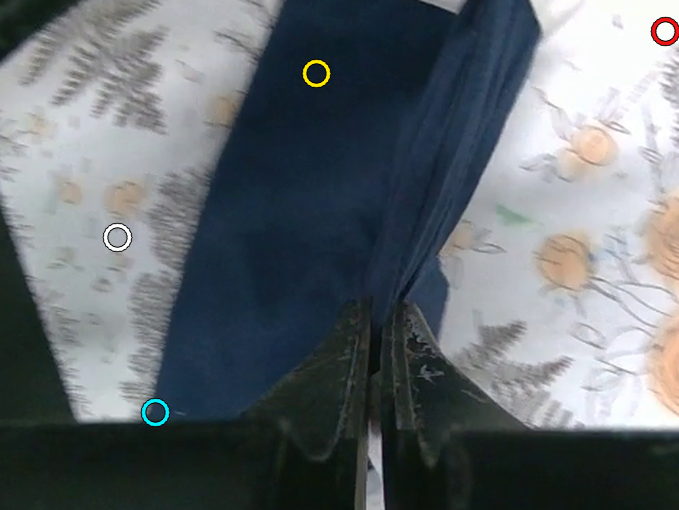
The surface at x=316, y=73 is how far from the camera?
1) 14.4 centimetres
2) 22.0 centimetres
2
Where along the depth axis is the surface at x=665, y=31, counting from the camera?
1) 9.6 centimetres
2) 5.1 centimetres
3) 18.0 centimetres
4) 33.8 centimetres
3
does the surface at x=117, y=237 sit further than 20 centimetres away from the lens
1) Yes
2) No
1
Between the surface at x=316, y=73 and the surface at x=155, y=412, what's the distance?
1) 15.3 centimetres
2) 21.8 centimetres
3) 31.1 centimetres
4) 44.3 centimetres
1
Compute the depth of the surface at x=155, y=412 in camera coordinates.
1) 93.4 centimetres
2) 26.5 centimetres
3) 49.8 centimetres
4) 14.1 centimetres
2
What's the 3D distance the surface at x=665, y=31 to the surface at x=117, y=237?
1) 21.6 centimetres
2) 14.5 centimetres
1
